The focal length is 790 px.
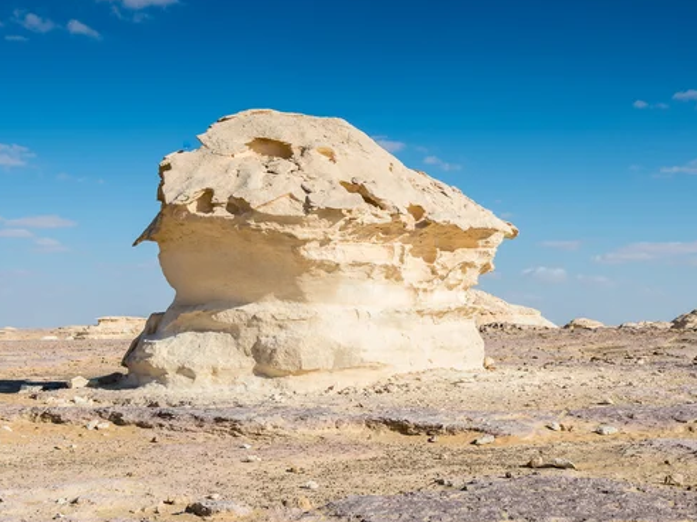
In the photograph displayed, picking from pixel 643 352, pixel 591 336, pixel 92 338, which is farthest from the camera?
pixel 92 338

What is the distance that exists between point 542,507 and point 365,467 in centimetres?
189

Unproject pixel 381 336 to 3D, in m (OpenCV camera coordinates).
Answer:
(0.43, 1.01, 10.52)

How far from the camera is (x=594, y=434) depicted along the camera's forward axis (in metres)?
7.61

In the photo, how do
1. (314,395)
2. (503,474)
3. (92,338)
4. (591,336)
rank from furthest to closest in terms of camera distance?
1. (92,338)
2. (591,336)
3. (314,395)
4. (503,474)

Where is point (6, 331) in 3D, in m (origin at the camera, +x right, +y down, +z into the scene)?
(-16.20, 3.33, 36.91)

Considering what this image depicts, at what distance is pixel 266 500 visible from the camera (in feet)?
18.6

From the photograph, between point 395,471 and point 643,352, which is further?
point 643,352

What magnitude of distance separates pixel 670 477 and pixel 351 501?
2.40 metres

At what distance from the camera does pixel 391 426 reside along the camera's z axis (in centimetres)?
799

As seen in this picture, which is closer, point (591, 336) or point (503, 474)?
point (503, 474)

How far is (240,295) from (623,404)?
490cm

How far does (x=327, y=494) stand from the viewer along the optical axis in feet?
19.0

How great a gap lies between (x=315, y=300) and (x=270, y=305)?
602 millimetres

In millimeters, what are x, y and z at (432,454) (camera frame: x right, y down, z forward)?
(751, 1740, 7097)

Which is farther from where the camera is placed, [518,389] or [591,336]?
[591,336]

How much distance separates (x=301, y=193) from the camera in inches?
392

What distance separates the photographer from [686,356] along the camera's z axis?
15083 millimetres

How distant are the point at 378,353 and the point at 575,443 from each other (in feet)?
11.7

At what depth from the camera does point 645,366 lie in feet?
42.6

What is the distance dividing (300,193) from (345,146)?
1.48 meters

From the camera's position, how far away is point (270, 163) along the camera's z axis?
1049 cm

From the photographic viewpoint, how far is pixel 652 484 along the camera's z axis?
5.75 metres
